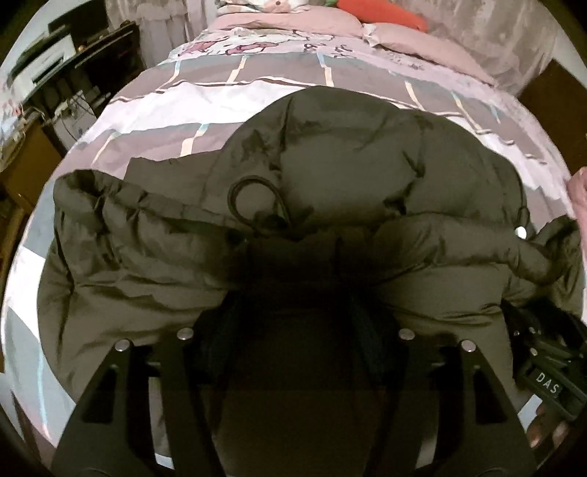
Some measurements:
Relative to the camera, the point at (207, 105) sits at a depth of 309 millimeters.
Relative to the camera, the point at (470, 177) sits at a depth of 93 millimeters.
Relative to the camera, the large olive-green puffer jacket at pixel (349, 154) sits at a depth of 101 millimeters.
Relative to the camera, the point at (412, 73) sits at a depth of 466 millimeters.
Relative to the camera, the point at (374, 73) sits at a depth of 415 millimeters.
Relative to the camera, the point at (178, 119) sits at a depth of 295 millimeters.
